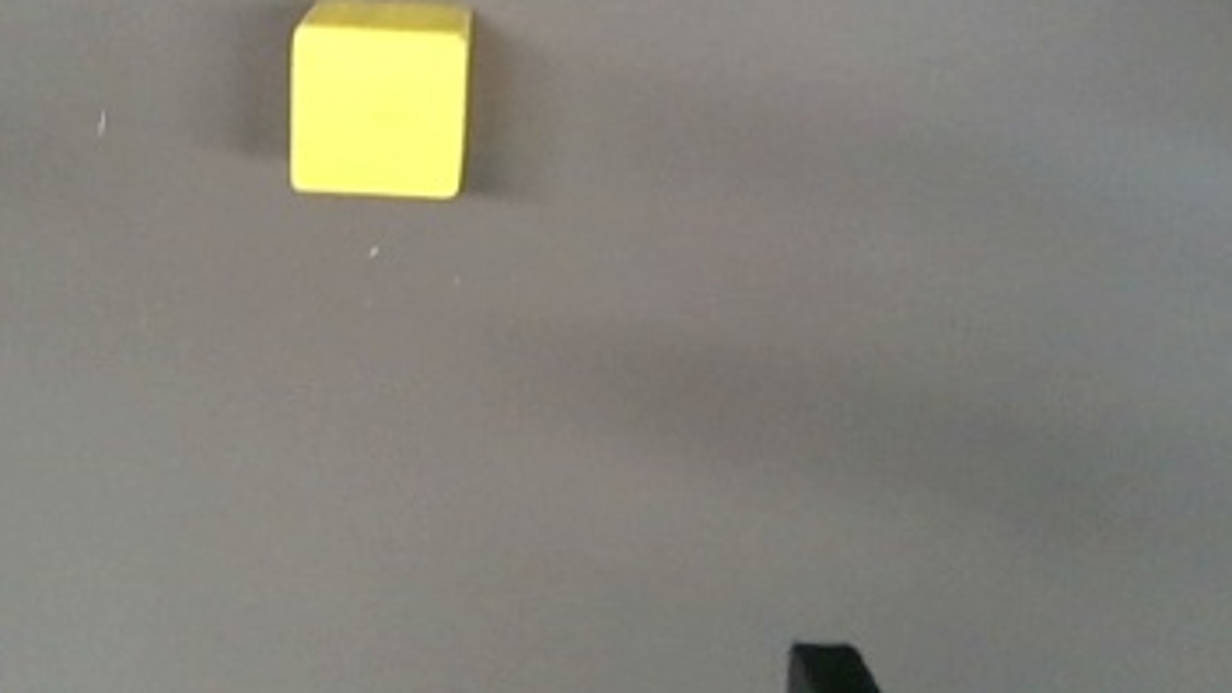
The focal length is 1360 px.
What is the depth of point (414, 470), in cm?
47.5
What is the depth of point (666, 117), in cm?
43.4
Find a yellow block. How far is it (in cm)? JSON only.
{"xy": [379, 71], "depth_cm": 38.3}
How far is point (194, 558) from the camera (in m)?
0.489
